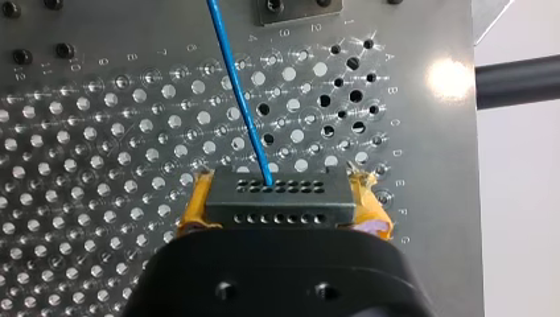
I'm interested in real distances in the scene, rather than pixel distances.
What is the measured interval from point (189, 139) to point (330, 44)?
11.2 cm

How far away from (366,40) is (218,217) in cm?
18.6

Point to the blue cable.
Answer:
(241,99)

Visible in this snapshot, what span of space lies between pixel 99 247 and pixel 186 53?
0.505 ft

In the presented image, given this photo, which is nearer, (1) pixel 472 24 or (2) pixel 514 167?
(1) pixel 472 24

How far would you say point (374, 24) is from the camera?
25.5 cm

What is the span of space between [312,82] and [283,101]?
2.2 centimetres

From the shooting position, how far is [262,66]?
0.26 m

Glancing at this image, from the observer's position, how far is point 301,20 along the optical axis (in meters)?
0.25

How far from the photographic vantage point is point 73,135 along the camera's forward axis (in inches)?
10.87

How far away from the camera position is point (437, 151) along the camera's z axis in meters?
0.27

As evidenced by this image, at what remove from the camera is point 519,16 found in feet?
0.88

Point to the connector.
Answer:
(278, 190)

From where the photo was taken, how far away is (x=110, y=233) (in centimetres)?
28.9

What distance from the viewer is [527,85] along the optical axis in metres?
0.28

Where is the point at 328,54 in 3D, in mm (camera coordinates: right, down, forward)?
(30, -73, 253)

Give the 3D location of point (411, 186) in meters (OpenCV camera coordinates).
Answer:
(0.091, 0.012, 0.279)
